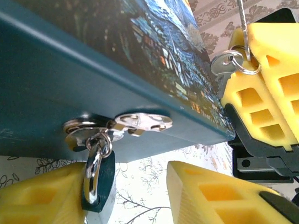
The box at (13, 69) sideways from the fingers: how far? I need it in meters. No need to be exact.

Probably 0.02 meters left.

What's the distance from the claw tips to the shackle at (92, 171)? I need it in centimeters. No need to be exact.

Roughly 3 centimeters.

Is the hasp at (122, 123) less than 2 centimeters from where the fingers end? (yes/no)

no

